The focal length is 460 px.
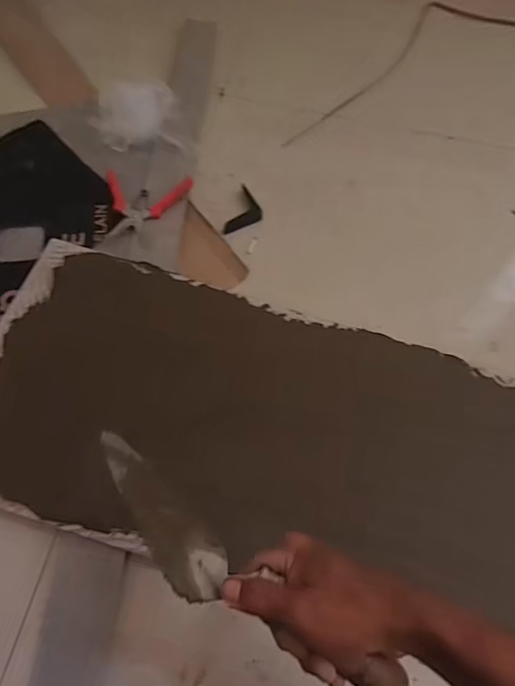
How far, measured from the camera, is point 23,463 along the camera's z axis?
592 mm

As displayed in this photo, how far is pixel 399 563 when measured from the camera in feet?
2.287

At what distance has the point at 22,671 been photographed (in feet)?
1.628

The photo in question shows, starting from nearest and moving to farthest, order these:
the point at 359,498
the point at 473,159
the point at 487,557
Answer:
the point at 487,557 < the point at 359,498 < the point at 473,159

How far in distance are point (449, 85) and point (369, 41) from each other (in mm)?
200

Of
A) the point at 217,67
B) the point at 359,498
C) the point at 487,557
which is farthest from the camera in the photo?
the point at 217,67

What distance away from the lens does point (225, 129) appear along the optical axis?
0.844 m

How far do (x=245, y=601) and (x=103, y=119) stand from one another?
2.518 ft

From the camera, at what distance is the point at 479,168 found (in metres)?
0.831

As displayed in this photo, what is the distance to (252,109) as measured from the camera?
877 mm

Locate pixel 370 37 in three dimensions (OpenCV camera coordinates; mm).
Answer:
(238, -646, 975)

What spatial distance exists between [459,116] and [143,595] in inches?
37.42

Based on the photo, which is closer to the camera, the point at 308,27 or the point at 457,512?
the point at 457,512

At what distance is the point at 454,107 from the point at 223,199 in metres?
0.497

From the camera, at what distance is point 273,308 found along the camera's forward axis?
68.0 cm

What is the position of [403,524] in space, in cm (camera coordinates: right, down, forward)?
(22.5, 28.1, 71.4)

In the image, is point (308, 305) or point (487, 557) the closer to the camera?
point (487, 557)

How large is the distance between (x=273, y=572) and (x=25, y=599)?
13.45 inches

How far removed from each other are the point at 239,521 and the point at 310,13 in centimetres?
107.8

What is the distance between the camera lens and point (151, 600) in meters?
0.525

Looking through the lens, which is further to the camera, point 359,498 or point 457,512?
point 359,498

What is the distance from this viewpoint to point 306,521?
0.770 metres

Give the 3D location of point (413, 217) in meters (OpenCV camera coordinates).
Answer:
(0.272, -0.219, 0.806)
